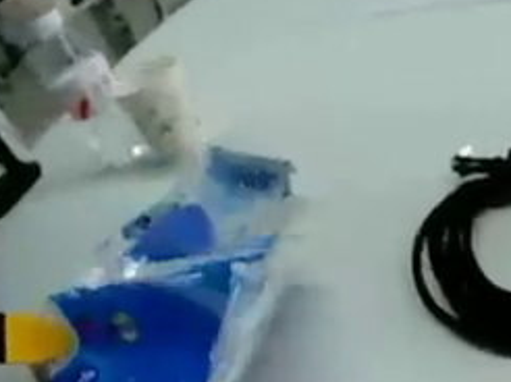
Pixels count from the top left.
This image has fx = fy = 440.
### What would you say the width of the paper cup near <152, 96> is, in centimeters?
4.9 centimeters

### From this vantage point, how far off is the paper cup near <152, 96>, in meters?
0.354 meters

